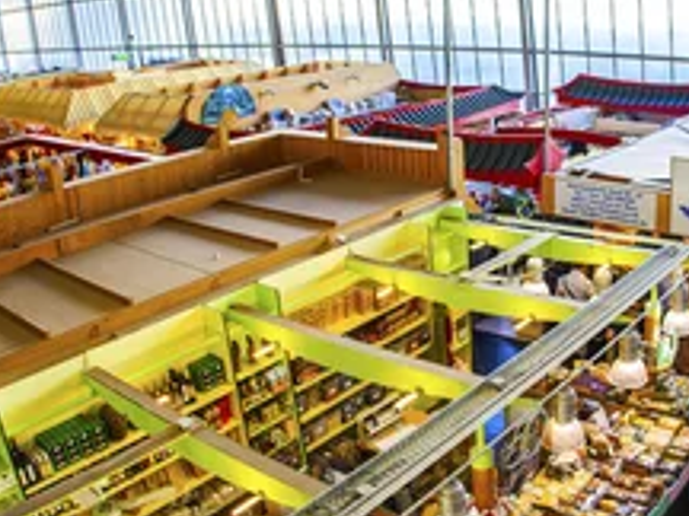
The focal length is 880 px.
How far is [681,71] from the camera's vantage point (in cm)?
1752

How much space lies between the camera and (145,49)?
31463 millimetres

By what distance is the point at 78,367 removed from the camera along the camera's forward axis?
236 inches

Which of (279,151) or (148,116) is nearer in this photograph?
(279,151)

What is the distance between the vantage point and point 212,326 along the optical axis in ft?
21.9

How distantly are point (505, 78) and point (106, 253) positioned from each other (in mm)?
17888

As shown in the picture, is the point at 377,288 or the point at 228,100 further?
the point at 228,100

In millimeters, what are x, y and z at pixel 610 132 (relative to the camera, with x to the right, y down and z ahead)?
(4138, -1957, 13046)

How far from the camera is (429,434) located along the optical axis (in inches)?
159

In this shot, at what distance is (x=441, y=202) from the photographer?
25.9 feet

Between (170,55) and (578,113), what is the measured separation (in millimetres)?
18711

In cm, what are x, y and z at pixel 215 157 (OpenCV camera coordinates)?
(-112, -96, 859)

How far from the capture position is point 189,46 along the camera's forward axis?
28950 millimetres

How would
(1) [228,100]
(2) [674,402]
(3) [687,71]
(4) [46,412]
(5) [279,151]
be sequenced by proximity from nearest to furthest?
(4) [46,412]
(2) [674,402]
(5) [279,151]
(1) [228,100]
(3) [687,71]

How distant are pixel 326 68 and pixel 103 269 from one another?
1076 cm

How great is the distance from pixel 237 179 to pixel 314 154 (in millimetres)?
856

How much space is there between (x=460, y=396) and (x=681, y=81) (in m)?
15.5

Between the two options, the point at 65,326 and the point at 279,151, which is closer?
the point at 65,326

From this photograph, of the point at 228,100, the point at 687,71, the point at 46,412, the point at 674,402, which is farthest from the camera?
the point at 687,71

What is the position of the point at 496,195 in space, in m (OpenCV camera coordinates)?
(2.38, -0.97, 13.39)

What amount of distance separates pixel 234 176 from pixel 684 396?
4.68 metres

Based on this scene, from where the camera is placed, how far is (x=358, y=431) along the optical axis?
817 cm

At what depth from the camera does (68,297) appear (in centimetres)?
648
